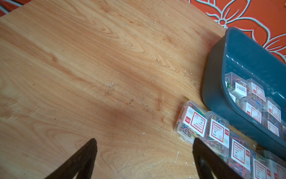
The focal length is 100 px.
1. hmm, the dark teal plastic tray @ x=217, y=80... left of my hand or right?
Confirmed: right.
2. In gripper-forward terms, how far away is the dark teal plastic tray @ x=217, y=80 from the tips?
The dark teal plastic tray @ x=217, y=80: 12.0 cm.
